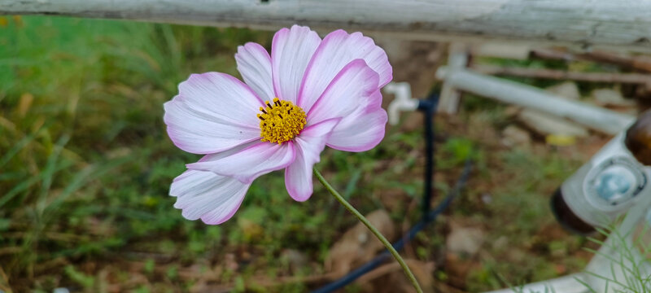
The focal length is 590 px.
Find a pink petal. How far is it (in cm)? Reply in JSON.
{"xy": [247, 160], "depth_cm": 16.6}
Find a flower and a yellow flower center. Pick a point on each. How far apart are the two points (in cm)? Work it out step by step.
Flower: pixel (275, 116), depth ≈ 17.0 cm
Yellow flower center: pixel (281, 121), depth ≈ 16.7 cm
Gap across the image ≈ 0.2 cm
Depth gap = 17.0 - 16.7 = 0.3 cm
Distance = √(gap across the image² + depth gap²) = √(0.2² + 0.3²) = 0.4 cm
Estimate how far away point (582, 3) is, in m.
0.244
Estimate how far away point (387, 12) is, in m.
0.253
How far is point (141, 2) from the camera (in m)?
0.245
